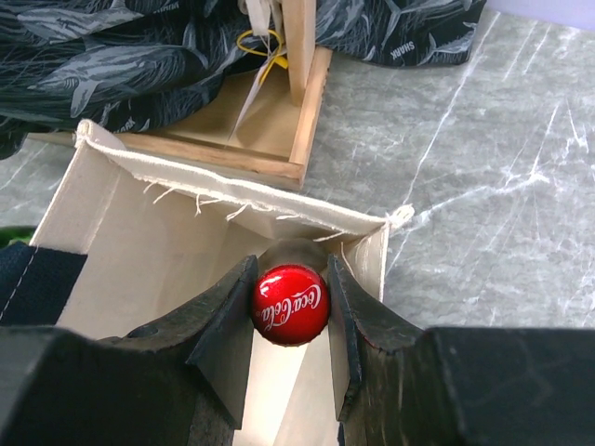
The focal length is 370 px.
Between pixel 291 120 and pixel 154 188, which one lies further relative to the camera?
pixel 291 120

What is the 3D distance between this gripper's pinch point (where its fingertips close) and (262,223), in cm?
5.7

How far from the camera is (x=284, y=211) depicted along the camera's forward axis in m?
0.169

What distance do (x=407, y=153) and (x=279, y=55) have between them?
7.13 inches

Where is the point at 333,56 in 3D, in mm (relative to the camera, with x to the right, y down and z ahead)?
(34, -197, 436)

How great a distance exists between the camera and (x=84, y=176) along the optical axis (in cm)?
15.8

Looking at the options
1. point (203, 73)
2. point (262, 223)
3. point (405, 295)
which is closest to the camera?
point (262, 223)

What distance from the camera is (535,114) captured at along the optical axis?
425 mm

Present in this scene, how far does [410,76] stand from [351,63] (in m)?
0.071

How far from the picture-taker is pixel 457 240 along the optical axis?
40.6 centimetres

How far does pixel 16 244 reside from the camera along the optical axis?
0.149m

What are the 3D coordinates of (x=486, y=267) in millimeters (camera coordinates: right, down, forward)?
(201, 51, 401)

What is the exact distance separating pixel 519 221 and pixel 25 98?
0.452 m

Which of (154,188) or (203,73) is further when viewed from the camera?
(203,73)

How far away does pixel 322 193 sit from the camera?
41.4cm

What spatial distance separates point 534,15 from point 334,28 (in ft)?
0.863

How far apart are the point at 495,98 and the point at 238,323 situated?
45.4cm

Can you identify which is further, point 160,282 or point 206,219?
point 206,219

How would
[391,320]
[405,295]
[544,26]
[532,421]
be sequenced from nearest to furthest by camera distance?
[532,421] < [391,320] < [405,295] < [544,26]

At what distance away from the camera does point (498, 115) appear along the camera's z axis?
425 millimetres

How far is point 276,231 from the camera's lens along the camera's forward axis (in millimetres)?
211

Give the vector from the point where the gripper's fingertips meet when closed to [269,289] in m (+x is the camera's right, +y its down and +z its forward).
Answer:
(-0.005, 0.001, -0.044)

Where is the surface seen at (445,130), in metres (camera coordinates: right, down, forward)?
(0.164, -0.105, 0.423)

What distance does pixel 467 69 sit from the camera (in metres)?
0.433

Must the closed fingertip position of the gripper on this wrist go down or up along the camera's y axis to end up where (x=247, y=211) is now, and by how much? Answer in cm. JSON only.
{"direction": "up", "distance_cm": 2.3}

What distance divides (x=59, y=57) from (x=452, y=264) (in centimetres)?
38.6

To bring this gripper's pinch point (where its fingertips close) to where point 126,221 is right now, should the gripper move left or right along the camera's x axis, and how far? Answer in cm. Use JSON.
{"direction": "left", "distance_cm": 8.9}
